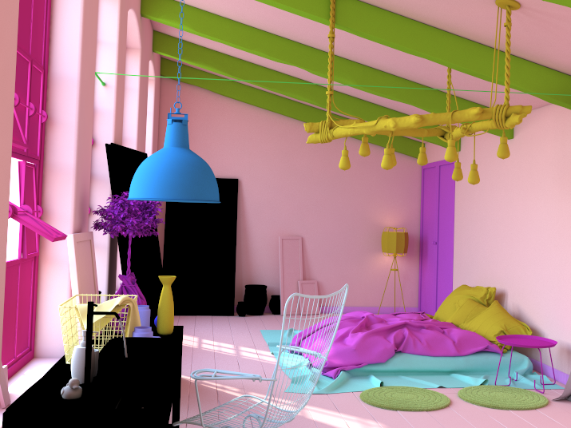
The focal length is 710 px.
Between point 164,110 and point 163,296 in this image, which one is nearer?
point 163,296

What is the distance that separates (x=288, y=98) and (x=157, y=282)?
5577 mm

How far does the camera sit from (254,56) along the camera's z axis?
31.3 ft

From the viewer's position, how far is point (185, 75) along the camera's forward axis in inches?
455

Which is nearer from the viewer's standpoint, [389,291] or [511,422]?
[511,422]

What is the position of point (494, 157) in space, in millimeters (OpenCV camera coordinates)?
(2717, -730, 9050)

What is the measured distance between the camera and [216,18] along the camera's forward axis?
808cm

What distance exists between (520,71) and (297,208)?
598 centimetres

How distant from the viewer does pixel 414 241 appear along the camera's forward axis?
478 inches

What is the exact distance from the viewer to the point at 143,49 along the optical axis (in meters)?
8.52

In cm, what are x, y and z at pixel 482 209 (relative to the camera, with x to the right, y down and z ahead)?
(265, -6, 941)

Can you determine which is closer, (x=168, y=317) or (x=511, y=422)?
(x=168, y=317)

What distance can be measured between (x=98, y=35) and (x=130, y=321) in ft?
10.6

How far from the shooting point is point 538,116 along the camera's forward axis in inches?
309

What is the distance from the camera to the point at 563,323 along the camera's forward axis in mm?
7206

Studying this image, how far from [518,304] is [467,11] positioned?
394 cm

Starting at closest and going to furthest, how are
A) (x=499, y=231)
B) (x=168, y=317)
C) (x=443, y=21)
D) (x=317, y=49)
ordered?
(x=168, y=317)
(x=443, y=21)
(x=317, y=49)
(x=499, y=231)

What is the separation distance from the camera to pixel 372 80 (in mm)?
8287

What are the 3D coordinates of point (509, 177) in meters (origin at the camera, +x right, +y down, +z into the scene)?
(2.76, -0.45, 8.57)

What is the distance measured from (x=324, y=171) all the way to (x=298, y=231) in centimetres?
112

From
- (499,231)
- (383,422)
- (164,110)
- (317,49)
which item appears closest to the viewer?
(383,422)

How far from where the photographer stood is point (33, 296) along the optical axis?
443cm

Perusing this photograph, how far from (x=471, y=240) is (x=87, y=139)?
6372mm
